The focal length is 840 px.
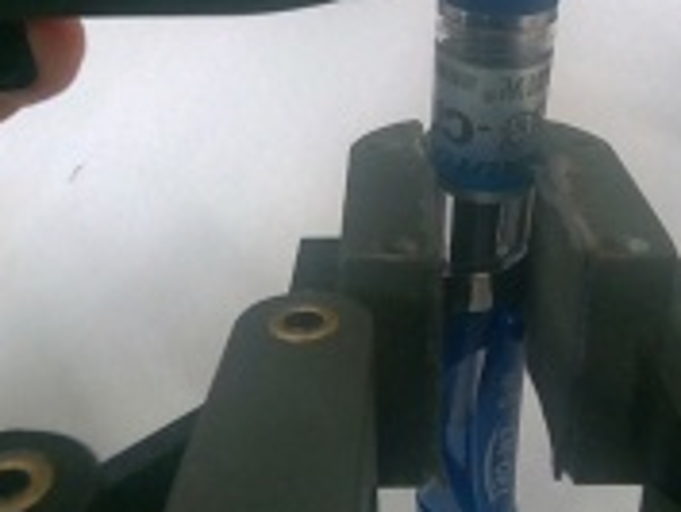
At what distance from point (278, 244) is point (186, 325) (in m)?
0.03

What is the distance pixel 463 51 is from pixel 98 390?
196 mm

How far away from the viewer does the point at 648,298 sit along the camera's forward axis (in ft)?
0.21

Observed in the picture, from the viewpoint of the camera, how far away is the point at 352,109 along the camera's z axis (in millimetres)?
260

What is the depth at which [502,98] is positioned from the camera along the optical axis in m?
0.07

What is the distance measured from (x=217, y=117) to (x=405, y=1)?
0.08 m

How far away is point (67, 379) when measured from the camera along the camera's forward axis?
0.25m

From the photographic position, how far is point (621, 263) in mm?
63

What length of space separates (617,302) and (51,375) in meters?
0.22

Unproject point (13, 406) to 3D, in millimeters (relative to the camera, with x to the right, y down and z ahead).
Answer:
(-95, 43, 257)

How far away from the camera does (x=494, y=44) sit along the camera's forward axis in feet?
0.23

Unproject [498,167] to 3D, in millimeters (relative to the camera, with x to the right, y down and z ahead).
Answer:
(15, -8, 75)

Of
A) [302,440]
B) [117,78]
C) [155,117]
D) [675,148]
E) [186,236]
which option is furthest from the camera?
[117,78]

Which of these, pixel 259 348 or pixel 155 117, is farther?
pixel 155 117

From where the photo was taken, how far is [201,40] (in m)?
0.34

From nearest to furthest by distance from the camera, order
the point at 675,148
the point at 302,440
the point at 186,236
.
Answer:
1. the point at 302,440
2. the point at 675,148
3. the point at 186,236

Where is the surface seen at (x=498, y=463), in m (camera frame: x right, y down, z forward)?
(0.020, 0.026, 0.106)

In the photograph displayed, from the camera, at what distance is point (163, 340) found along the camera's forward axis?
0.790 feet

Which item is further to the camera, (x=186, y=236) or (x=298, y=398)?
(x=186, y=236)

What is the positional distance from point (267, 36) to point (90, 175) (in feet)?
0.27

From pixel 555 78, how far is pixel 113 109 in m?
0.19

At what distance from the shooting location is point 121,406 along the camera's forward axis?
0.768 feet

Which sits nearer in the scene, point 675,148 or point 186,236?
point 675,148
